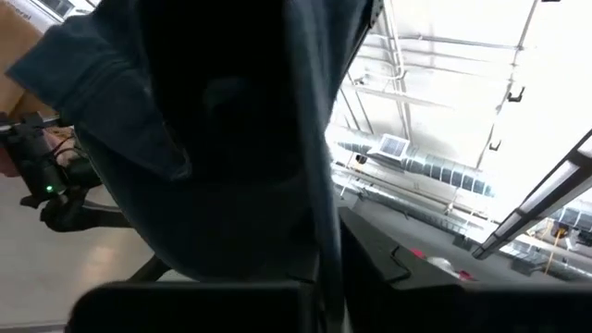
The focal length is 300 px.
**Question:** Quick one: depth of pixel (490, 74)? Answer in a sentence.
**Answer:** Pixel (490, 74) sits 2.38 m from the camera.

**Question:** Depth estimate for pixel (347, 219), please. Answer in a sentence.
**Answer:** The camera is separated from pixel (347, 219) by 0.09 m.

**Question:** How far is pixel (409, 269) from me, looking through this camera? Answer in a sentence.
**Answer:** Pixel (409, 269) sits 0.06 m from the camera.

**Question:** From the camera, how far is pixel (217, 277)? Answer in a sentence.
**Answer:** Pixel (217, 277) lies at roughly 0.16 m from the camera.

